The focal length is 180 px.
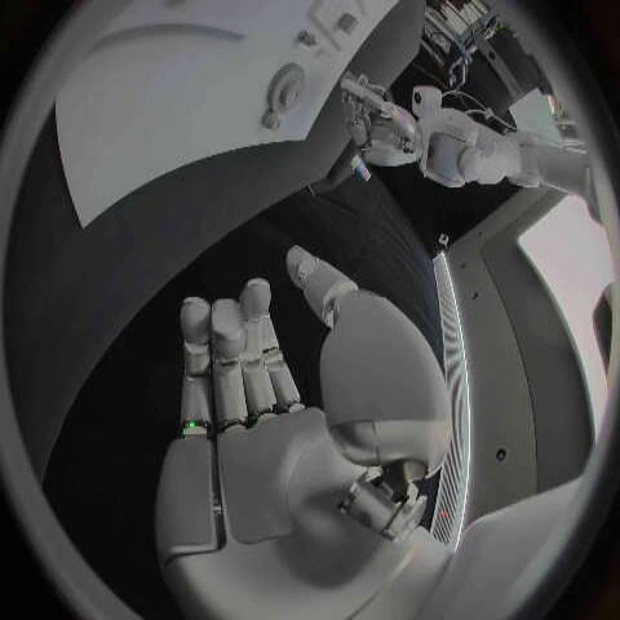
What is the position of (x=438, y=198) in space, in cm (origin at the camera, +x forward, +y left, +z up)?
(171.8, -175.5, 117.1)

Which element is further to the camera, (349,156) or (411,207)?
(411,207)

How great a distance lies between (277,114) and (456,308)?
8.897 ft

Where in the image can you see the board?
(168, 116)

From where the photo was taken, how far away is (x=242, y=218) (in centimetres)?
33.3

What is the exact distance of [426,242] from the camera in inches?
86.95

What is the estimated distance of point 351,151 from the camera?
0.76m

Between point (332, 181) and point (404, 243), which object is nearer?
point (332, 181)

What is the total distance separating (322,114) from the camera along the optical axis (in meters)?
0.28

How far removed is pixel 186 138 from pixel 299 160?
317 mm

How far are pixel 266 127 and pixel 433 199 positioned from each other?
2583 mm

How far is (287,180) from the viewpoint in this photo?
38.6 cm

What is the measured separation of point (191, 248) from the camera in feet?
0.79

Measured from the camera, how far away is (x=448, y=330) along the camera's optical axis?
1.88m

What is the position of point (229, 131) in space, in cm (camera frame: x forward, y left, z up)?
(14.1, 8.2, 15.5)

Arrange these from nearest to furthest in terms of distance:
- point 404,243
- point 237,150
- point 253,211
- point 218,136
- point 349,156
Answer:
point 218,136, point 237,150, point 253,211, point 349,156, point 404,243

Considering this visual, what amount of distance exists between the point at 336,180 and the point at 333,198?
15.4 centimetres

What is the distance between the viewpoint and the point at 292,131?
0.768ft
